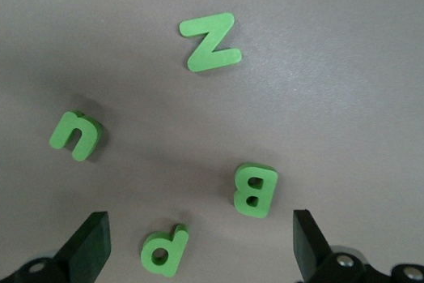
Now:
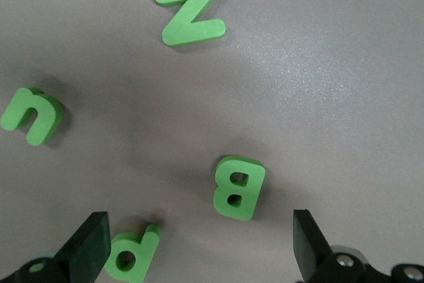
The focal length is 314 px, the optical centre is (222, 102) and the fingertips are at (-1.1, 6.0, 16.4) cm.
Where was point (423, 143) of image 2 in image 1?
[410, 146]
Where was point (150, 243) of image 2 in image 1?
[180, 240]
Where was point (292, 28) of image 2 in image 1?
[297, 53]
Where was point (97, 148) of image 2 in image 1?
[132, 161]
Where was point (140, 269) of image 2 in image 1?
[172, 263]
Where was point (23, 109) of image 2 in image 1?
[69, 130]
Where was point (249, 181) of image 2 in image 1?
[263, 184]
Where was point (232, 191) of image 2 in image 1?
[250, 193]
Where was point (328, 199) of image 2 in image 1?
[331, 198]
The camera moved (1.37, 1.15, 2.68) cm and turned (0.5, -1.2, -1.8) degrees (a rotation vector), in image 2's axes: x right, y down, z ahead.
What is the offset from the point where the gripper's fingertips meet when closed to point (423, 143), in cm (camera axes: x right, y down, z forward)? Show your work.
In image 1: (410, 146)
Lens distortion: small, but the parallax is too slight for a reliable depth
Estimated depth ≈ 16.8 cm
Right of the camera = (x - centre x) * depth / focal length = (423 - 222) * 16.8 / 314 = 10.8 cm
Down from the camera = (y - centre y) * depth / focal length = (143 - 102) * 16.8 / 314 = 2.2 cm
Offset = (right, down, depth) - fingertips = (10.8, 2.2, 16.8) - (-1.1, 6.0, 16.4) = (11.9, -3.8, 0.4) cm
Would closing now pinch that exact spot? no
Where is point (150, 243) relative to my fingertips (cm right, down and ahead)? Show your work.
In image 1: (180, 240)
Lens distortion: small
Without the rotation = (180, 240) rotated by (-0.5, 1.2, 1.8) degrees = (182, 242)
Parallax in x = 182 - 150 = 32 px
Pixels from centre = 182 - 222 = -40 px
Depth = (focal length * move right - pixels from centre * move ahead) / parallax = (314 * 1.37 - (-40) * 2.68) / 32 = (430.18 - (-107.2)) / 32 = 537.38 / 32 = 16.8 cm
Right of the camera = (x - centre x) * depth / focal length = (150 - 222) * 16.8 / 314 = -3.9 cm
Down from the camera = (y - centre y) * depth / focal length = (243 - 102) * 16.8 / 314 = 7.5 cm
Offset = (right, down, depth) - fingertips = (-3.9, 7.5, 16.8) - (-1.1, 6.0, 16.4) = (-2.8, 1.5, 0.4) cm
Would closing now pinch that exact spot? maybe
